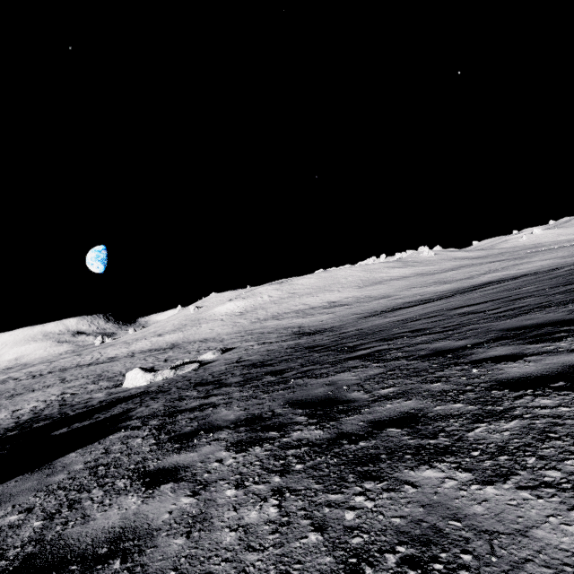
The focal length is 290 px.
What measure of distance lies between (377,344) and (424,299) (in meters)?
25.3

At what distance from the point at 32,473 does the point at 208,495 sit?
396cm

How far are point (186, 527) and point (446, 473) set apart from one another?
168 centimetres

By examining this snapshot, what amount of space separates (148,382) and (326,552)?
19.4 meters

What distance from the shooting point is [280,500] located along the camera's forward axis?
6.19ft

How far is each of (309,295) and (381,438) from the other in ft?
202

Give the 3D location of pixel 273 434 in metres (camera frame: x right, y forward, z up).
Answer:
(-0.15, 3.13, -1.61)

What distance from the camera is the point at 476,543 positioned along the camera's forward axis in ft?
4.00

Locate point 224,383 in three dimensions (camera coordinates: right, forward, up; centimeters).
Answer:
(-184, 845, -284)

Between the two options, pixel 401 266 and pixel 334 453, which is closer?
pixel 334 453

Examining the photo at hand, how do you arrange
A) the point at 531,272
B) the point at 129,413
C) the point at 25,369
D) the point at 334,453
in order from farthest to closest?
the point at 25,369
the point at 531,272
the point at 129,413
the point at 334,453

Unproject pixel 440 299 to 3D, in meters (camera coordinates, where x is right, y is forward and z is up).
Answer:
(12.96, 24.19, -1.02)

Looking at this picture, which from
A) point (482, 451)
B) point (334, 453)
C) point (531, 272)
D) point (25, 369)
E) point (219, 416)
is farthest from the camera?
point (25, 369)

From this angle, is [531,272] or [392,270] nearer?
[531,272]

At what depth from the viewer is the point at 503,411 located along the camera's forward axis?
2.28m

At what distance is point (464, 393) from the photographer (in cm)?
285

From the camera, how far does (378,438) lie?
239 centimetres

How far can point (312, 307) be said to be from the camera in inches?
2030

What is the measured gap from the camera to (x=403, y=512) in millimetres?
1498

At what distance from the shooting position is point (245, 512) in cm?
186

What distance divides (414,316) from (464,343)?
9.33m

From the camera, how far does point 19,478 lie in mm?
4168

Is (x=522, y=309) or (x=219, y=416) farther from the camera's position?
(x=522, y=309)
